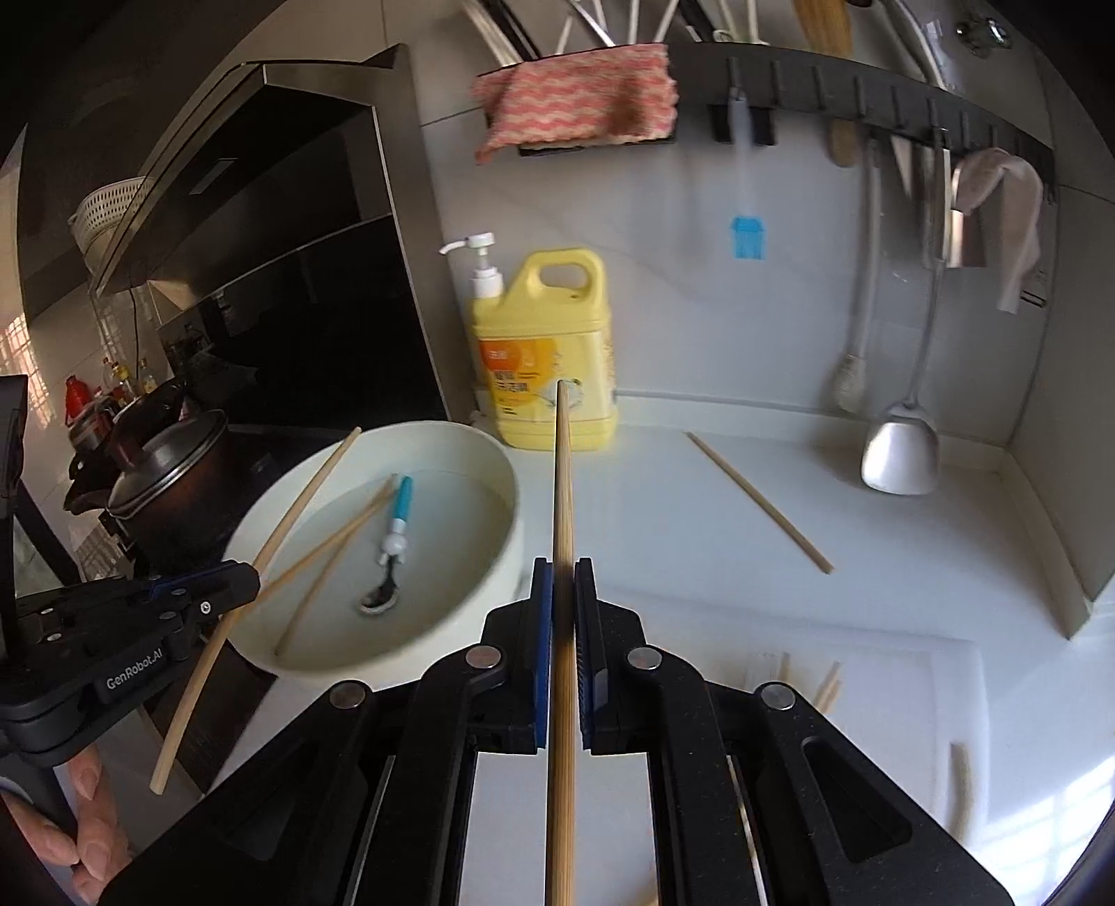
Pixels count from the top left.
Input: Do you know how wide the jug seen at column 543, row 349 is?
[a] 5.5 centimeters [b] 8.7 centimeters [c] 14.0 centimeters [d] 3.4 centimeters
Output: c
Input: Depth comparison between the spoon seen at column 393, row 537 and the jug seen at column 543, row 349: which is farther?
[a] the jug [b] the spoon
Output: a
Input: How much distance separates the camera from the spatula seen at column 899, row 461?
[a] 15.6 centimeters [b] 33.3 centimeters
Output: b
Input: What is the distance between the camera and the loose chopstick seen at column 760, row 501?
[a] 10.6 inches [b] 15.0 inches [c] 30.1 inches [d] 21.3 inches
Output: b
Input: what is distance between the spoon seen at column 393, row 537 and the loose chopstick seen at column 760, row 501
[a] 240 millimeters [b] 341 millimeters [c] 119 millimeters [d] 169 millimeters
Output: b
